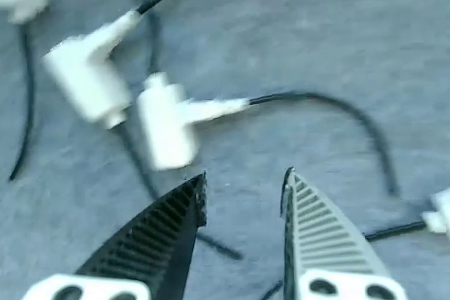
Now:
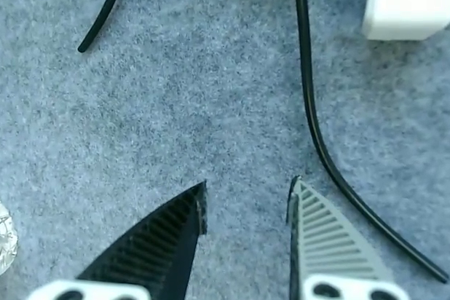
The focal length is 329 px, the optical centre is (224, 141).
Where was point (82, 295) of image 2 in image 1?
on the gripper
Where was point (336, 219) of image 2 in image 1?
on the gripper
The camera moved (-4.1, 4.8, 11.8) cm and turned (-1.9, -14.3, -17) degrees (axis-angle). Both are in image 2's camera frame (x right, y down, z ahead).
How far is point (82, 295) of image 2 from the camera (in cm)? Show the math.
Same point in image 1: it moves with the camera, so can't triangulate
Depth by eye ≈ 7.3 cm
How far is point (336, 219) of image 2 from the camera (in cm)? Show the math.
Same point in image 1: it moves with the camera, so can't triangulate
Depth by eye ≈ 10.0 cm
